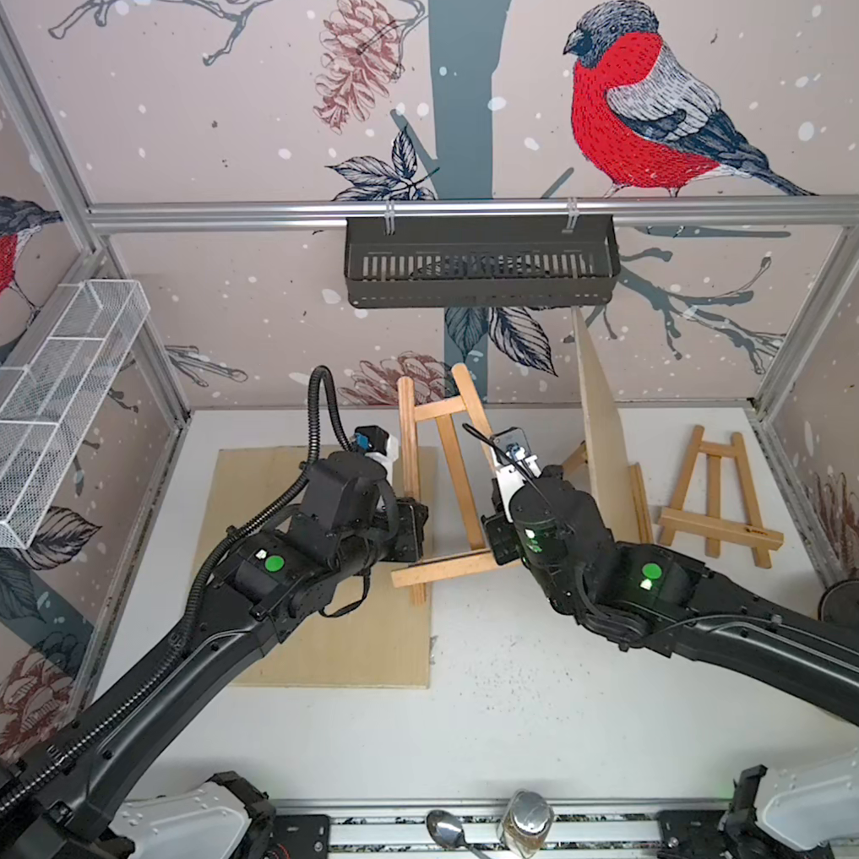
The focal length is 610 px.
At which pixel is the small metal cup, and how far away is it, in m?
(527, 822), 0.670 m
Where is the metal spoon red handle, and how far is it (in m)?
(445, 830), 0.757 m
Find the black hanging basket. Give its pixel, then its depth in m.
(400, 262), 1.078 m
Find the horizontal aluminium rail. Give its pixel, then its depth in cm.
(572, 217), 91.7 cm
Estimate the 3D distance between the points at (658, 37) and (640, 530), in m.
0.689
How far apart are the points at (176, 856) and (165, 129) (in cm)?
90.8
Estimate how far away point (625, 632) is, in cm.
49.6
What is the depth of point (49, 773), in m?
0.400
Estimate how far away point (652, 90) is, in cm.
84.7
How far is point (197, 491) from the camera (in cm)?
111.3
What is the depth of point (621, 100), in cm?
85.5
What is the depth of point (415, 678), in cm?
87.5
